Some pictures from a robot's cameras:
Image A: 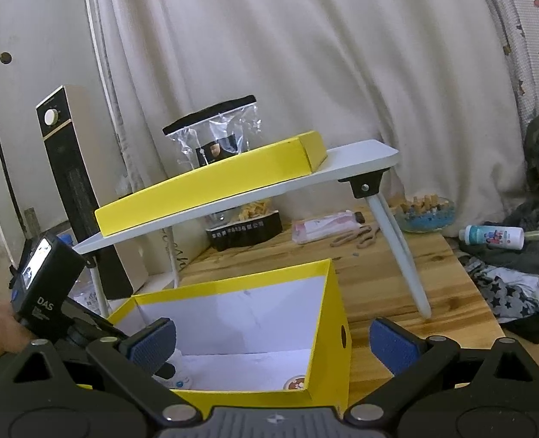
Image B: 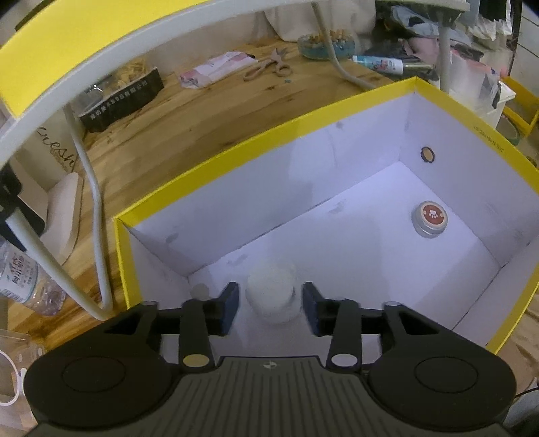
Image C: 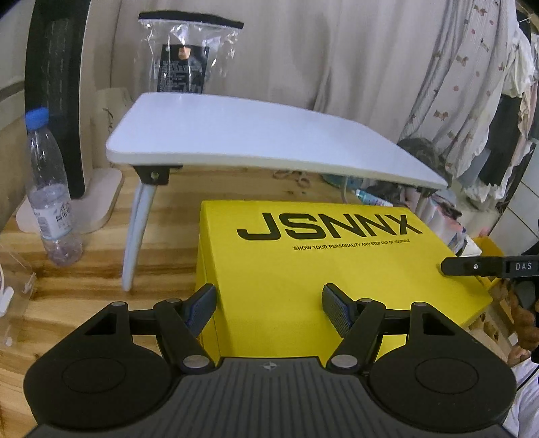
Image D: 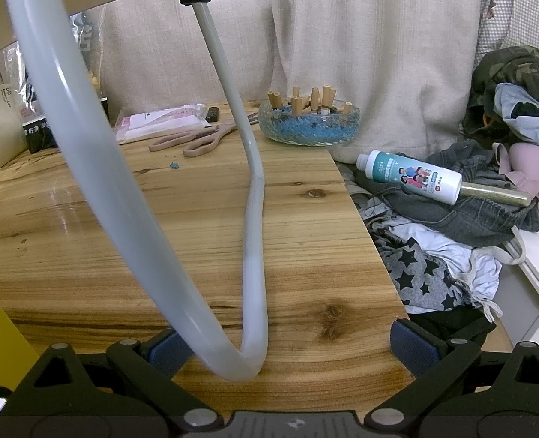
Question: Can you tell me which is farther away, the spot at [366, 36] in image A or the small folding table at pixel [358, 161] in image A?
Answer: The spot at [366, 36] in image A

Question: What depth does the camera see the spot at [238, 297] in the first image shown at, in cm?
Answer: About 37.8 centimetres

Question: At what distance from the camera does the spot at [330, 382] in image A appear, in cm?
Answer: About 22.7 centimetres

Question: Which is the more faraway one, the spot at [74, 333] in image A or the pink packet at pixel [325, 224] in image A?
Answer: The pink packet at pixel [325, 224] in image A

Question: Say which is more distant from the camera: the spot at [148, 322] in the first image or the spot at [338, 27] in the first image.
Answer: The spot at [338, 27] in the first image

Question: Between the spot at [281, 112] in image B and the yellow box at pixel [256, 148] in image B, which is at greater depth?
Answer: The spot at [281, 112] in image B

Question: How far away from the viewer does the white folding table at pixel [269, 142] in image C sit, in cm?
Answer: About 24.5 centimetres

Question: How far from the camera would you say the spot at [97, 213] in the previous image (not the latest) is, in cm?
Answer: About 37.4 centimetres

